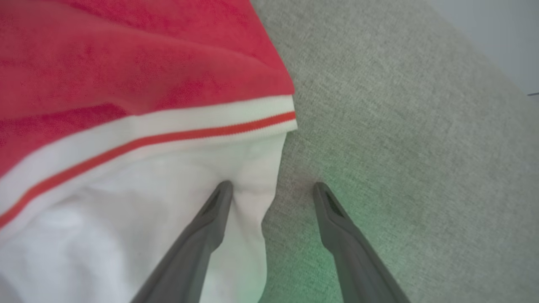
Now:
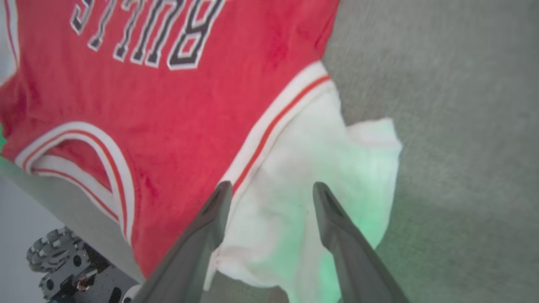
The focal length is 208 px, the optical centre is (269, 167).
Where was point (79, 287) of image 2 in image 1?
out of view
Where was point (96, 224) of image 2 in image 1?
out of view
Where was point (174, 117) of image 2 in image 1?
out of view
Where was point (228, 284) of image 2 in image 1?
out of view
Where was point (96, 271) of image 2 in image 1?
out of view
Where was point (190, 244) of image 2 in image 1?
on the gripper
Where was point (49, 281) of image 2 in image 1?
out of view
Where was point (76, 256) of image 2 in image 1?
out of view
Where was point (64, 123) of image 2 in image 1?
out of view
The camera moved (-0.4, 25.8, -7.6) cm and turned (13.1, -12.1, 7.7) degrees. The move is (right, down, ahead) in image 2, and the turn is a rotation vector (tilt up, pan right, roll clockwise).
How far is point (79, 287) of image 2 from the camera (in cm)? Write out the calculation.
In image 1: out of view, so can't triangulate
Depth ≈ 42.2 cm
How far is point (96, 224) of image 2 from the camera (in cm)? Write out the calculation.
In image 1: out of view, so can't triangulate
Depth ≈ 19.0 cm
